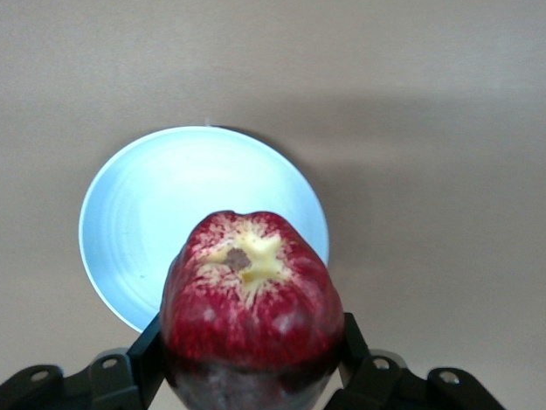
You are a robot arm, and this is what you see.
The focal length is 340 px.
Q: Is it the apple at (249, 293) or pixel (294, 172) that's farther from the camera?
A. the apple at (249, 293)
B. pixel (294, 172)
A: B. pixel (294, 172)
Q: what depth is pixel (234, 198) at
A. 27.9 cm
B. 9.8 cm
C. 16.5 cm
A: A. 27.9 cm
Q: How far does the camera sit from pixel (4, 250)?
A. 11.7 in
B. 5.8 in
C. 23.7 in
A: A. 11.7 in
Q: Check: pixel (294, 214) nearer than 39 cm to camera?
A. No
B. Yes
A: B. Yes
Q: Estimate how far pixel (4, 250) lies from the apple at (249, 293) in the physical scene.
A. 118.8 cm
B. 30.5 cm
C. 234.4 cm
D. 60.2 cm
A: B. 30.5 cm
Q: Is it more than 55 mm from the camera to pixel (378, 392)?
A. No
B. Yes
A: B. Yes
